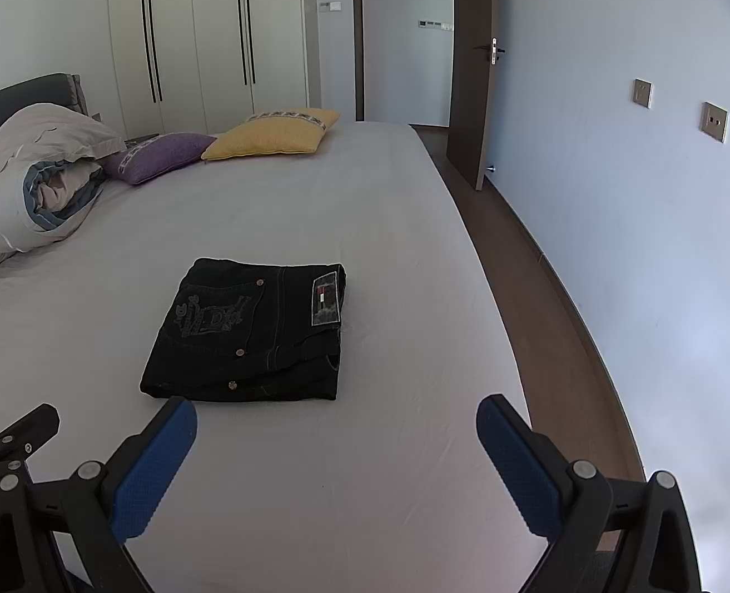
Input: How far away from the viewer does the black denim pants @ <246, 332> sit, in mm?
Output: approximately 409 millimetres
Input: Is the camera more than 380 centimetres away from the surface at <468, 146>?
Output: no
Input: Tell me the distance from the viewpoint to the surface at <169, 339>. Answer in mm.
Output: approximately 382 millimetres
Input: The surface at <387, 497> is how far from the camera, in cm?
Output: approximately 27.9 centimetres
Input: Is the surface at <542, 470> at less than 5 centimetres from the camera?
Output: no
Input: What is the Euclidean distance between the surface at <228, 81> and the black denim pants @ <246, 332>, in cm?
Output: approximately 197.6 centimetres
